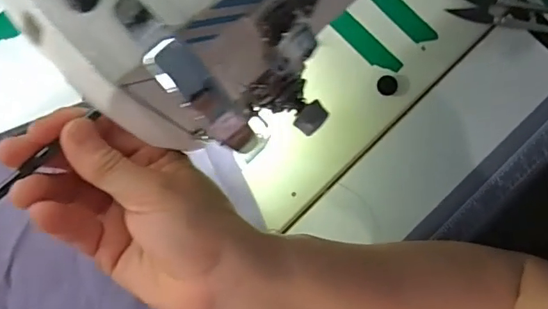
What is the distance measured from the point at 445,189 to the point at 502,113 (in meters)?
0.072

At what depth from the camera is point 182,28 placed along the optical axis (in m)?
0.166

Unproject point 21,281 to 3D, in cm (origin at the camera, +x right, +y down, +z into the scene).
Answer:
(-17.6, 9.0, 37.7)

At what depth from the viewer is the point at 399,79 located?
370mm

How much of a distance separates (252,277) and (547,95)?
26.2 cm

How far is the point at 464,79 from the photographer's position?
36.3 cm

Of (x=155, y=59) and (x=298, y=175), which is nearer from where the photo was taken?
(x=155, y=59)

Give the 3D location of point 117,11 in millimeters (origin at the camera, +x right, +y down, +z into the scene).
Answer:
(-48, -45, 164)

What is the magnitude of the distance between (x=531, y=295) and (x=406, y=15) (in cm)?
22.1

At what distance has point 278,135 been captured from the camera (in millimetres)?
379

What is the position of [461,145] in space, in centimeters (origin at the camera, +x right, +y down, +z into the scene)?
(14.1, -0.7, 36.0)

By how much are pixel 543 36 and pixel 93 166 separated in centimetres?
32.7

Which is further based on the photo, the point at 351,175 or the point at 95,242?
the point at 351,175

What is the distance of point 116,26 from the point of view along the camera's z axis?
0.539 ft

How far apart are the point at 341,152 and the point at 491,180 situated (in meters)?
0.115

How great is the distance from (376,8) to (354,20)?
0.063ft

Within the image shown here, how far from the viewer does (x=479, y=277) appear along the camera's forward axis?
0.308m

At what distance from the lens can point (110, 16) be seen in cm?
16.4

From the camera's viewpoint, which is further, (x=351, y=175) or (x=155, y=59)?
(x=351, y=175)

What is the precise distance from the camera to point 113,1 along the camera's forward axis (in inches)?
6.48

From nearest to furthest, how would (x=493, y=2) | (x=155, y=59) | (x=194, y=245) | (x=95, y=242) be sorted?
(x=155, y=59) → (x=194, y=245) → (x=95, y=242) → (x=493, y=2)

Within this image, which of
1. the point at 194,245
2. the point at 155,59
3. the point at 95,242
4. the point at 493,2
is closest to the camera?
the point at 155,59

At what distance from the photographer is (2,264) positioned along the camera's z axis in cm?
37.7
